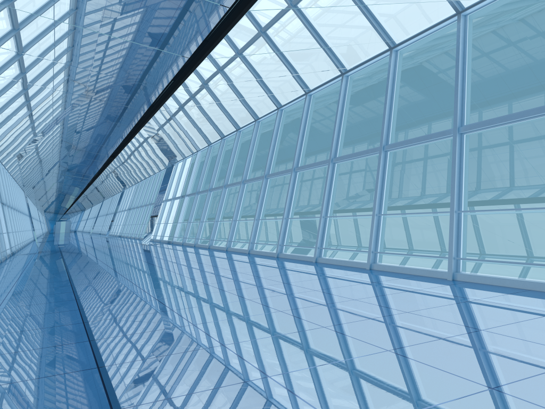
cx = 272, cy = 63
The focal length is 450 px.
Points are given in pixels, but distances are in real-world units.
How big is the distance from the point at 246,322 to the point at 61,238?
159 feet

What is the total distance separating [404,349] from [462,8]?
6261 millimetres

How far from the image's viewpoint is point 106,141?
14892mm

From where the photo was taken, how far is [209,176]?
3687 cm

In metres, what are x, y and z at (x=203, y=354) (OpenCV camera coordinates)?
(-0.56, 2.35, 3.65)

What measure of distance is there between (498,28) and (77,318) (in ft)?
198

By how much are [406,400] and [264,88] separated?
8865mm

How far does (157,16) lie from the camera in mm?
6186

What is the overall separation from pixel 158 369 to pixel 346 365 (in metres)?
1.39

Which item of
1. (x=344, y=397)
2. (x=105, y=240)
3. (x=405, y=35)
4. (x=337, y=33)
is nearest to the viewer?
(x=344, y=397)

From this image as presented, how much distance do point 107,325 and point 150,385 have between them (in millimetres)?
2238

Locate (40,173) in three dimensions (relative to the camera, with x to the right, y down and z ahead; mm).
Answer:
(-13547, 6387, 26336)

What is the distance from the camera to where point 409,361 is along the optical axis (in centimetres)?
320

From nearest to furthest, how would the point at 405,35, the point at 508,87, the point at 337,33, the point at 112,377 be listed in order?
1. the point at 112,377
2. the point at 337,33
3. the point at 405,35
4. the point at 508,87

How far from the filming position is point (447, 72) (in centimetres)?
5348

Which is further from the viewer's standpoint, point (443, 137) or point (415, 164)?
point (415, 164)

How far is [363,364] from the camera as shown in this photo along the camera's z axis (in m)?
3.19

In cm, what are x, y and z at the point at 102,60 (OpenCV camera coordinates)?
(-302, -6, 801)

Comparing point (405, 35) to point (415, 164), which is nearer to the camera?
point (405, 35)

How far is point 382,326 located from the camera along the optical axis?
421cm

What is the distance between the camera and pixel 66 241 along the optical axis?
34.5 meters

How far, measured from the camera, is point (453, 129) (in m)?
7.60

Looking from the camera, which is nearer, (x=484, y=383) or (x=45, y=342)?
(x=484, y=383)
